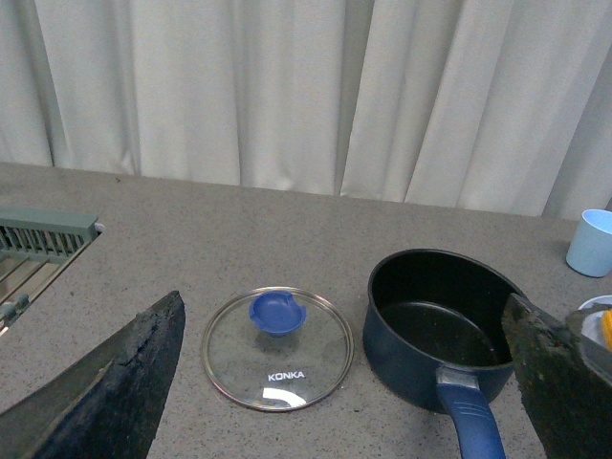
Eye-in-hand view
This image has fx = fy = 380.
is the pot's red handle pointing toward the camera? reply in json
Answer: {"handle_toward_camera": true, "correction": "the handle is blue, not red"}
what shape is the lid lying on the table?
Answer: round, like a disc
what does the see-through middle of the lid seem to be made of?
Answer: it looks like it's made of clear glass.
Please tell me the depth of pixel column 440, row 184 as seen from the camera. No need to be exact. Write numbers in words.
Answer: seven hundred two millimetres
